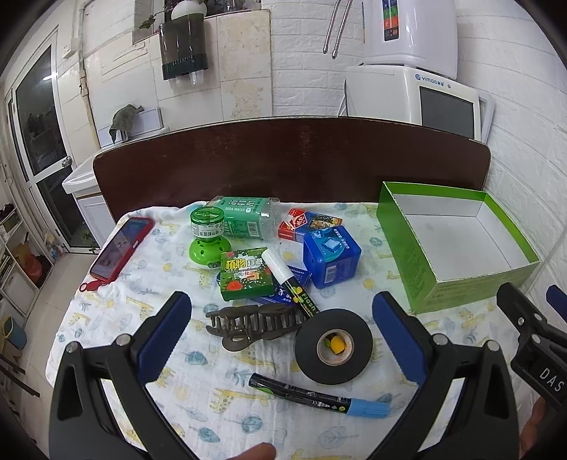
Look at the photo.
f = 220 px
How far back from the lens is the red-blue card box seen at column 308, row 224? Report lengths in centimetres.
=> Approx. 33.8 cm.
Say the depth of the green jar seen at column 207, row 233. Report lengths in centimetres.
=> Approx. 26.0 cm.
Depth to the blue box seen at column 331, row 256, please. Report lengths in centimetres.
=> Approx. 23.6 cm.
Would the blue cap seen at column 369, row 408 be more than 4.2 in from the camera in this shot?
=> Yes.
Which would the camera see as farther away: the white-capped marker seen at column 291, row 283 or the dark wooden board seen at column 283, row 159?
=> The dark wooden board.
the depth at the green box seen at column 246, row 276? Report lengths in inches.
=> Approx. 9.5 in.
